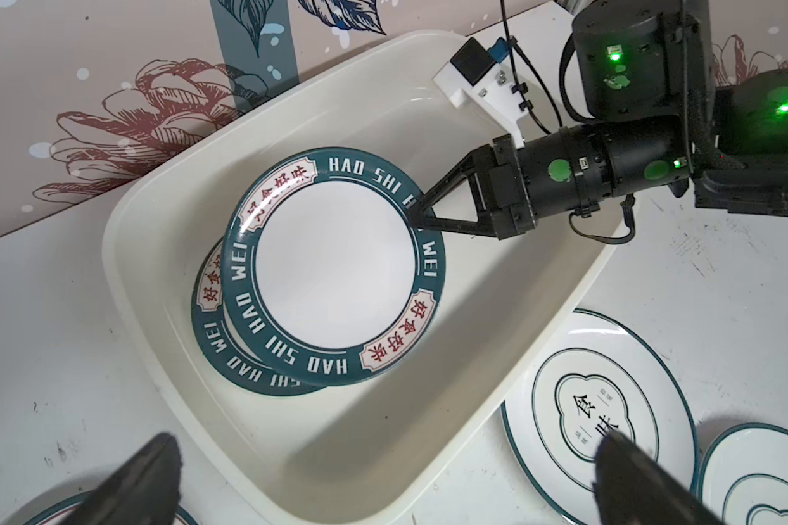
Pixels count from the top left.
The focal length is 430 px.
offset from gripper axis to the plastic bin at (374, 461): Left by 0.7 centimetres, down by 24.6 centimetres.
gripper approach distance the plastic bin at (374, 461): 16.6 centimetres.
